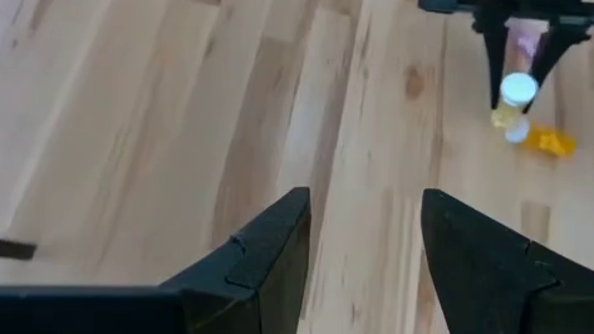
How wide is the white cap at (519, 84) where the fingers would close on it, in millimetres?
Roughly 30 millimetres
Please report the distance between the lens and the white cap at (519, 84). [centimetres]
Roughly 34.7 centimetres
